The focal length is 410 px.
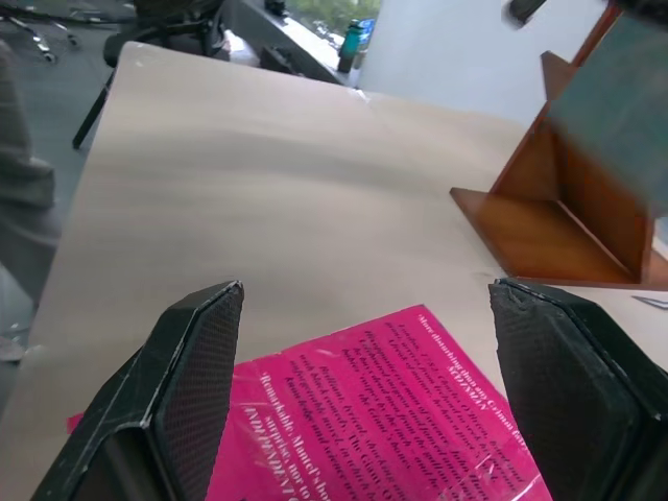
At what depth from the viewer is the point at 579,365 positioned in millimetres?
65

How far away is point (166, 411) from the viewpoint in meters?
0.059

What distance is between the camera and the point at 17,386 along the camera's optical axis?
0.191 m

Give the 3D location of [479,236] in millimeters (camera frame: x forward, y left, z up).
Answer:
(427, -157, 14)

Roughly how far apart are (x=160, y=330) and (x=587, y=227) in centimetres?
54.7

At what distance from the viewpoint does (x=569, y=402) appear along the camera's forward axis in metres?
0.067

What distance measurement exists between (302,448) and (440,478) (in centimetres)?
5.3

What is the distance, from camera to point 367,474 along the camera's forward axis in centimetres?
14.8

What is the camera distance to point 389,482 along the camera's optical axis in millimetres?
147

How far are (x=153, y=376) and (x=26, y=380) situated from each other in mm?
183

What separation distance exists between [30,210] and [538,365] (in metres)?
1.027

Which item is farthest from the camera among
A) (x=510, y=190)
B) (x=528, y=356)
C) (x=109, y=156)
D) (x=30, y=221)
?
(x=30, y=221)

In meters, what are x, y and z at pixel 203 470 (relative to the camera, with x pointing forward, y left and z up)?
(0.070, 0.021, -0.038)

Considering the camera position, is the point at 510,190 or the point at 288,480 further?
the point at 510,190

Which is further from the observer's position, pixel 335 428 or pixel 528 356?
pixel 335 428

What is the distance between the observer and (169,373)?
63 mm

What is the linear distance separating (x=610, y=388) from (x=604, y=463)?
0.011 metres

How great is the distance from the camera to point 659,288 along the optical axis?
1.456 feet

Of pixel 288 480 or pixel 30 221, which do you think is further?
pixel 30 221

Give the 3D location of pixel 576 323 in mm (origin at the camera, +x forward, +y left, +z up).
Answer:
(70, -43, -13)

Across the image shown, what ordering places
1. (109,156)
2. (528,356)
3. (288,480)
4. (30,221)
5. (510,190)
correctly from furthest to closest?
(30,221) → (510,190) → (109,156) → (288,480) → (528,356)

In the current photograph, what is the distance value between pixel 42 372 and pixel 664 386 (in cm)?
24.0

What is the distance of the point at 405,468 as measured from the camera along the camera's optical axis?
153 millimetres
